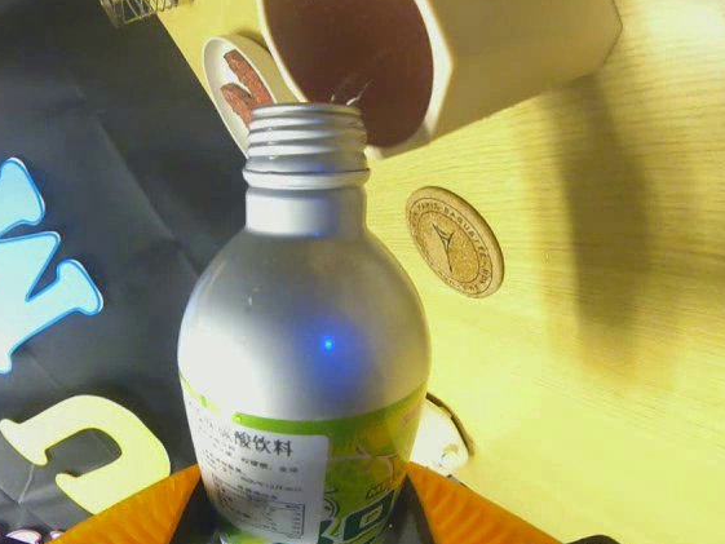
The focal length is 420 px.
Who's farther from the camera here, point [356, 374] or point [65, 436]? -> Point [65, 436]
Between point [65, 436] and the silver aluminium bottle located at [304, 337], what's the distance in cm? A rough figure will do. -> 81 cm
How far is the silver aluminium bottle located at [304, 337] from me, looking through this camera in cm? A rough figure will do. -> 8 cm
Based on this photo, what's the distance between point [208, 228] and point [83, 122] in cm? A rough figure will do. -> 32 cm
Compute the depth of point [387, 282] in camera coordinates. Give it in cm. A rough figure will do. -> 9 cm
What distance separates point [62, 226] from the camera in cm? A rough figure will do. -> 57 cm
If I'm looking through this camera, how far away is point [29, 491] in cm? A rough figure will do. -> 56 cm
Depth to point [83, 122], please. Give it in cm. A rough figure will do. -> 56 cm
